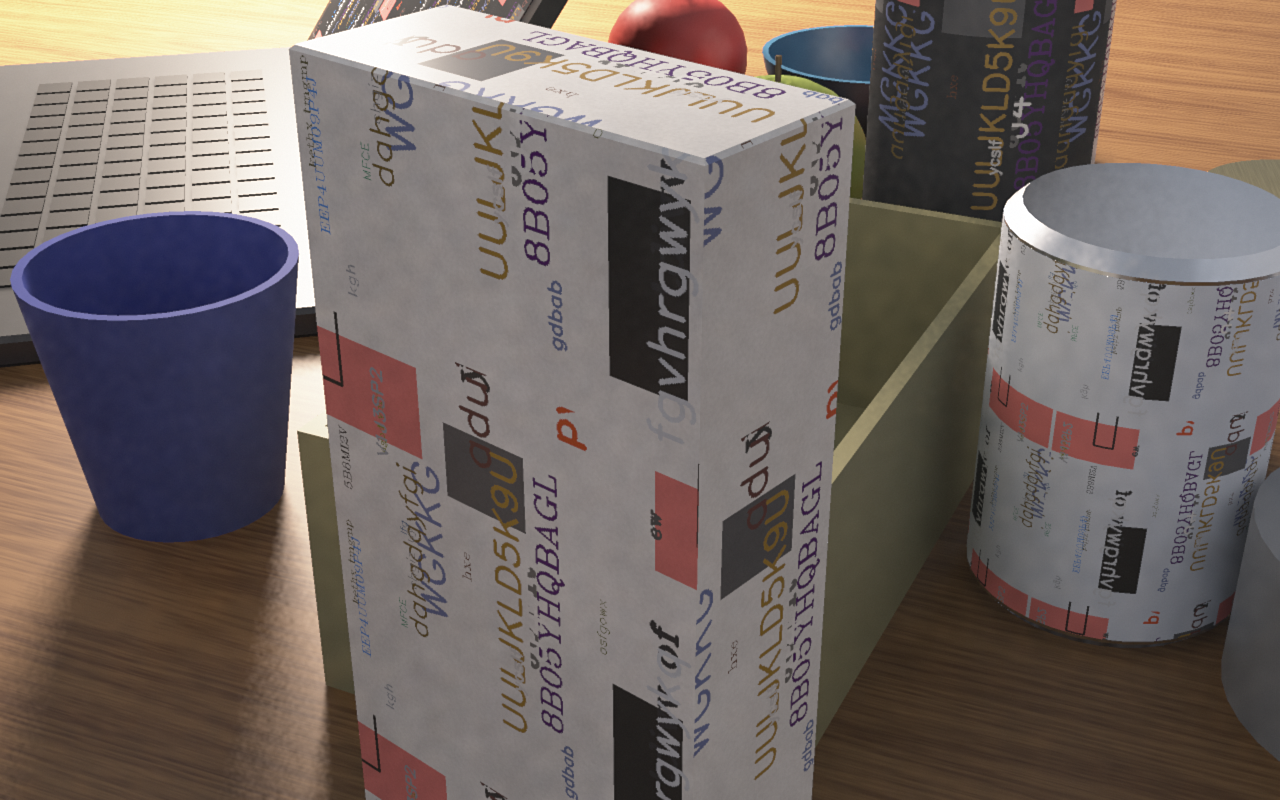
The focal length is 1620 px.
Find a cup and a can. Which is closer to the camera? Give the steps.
Cup: at (171, 379), depth ≈ 43.7 cm
Can: at (1127, 400), depth ≈ 38.8 cm
Compare the depths: 38.8 < 43.7
Closer to the camera: can
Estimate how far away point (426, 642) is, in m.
0.323
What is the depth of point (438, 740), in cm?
33.3
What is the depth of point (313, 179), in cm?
29.2
